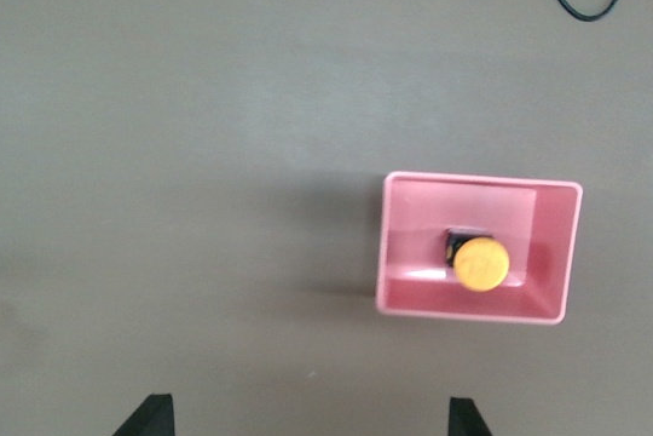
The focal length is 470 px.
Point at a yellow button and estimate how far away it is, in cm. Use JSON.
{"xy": [480, 263], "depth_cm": 33.8}
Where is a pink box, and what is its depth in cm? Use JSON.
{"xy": [469, 305], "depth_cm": 38.2}
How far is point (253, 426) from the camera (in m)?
0.46
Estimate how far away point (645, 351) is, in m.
0.43
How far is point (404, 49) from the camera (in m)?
0.39
